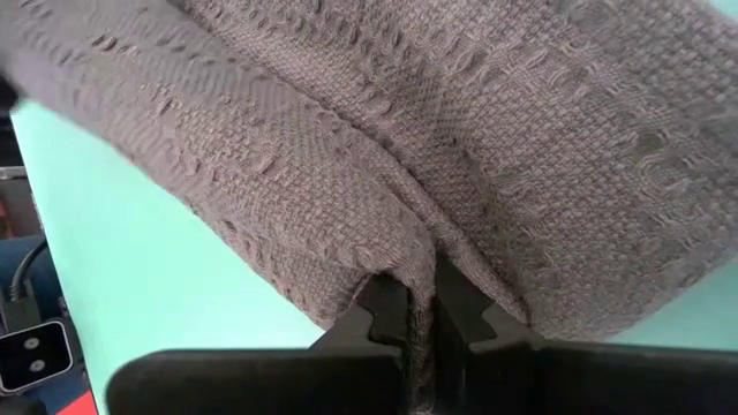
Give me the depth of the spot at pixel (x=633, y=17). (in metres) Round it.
About 0.08 metres.

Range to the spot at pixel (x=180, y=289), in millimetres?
About 187 millimetres.

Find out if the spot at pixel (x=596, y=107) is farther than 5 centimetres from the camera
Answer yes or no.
Yes.

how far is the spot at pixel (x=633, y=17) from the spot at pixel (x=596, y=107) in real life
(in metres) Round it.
About 0.02 metres.

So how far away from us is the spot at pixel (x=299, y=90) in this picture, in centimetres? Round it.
About 12 centimetres.

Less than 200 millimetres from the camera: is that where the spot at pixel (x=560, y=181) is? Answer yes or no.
Yes.

